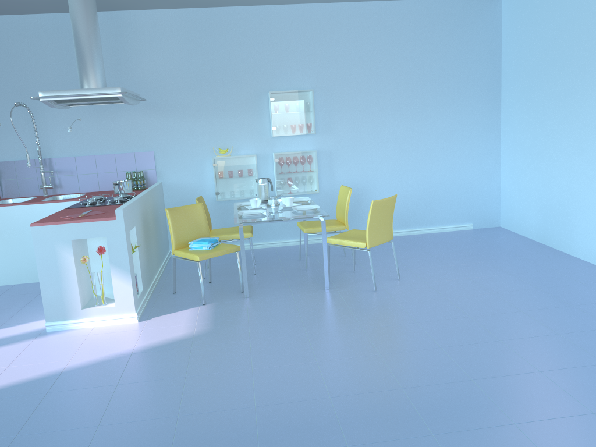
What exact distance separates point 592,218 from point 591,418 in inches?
101

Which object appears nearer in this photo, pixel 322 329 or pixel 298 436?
pixel 298 436

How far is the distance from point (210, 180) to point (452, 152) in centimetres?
267

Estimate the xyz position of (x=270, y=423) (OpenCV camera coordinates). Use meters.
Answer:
(-0.12, 0.87, 2.26)

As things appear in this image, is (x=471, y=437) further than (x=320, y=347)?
No

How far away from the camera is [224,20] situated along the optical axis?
519cm

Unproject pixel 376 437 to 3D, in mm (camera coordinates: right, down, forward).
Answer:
(319, 874, 2102)

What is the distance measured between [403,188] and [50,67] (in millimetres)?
3838

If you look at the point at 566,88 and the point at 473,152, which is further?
the point at 473,152

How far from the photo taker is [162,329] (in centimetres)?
344

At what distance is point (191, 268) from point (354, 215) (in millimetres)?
1882

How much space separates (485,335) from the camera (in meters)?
3.02

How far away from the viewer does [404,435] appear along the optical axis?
6.92ft

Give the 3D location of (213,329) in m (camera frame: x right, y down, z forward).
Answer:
(-0.55, 0.69, 3.38)

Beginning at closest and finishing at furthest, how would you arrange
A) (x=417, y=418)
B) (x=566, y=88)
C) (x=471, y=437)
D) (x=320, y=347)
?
(x=471, y=437) < (x=417, y=418) < (x=320, y=347) < (x=566, y=88)

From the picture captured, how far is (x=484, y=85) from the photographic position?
18.5ft

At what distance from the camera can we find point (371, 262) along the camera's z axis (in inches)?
154

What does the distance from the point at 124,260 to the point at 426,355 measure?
207cm

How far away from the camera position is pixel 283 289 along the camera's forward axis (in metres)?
4.13

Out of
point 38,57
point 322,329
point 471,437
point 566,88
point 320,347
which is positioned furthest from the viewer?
point 38,57

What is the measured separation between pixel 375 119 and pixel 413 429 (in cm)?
395

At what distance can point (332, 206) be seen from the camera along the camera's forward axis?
223 inches

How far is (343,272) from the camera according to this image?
451 centimetres
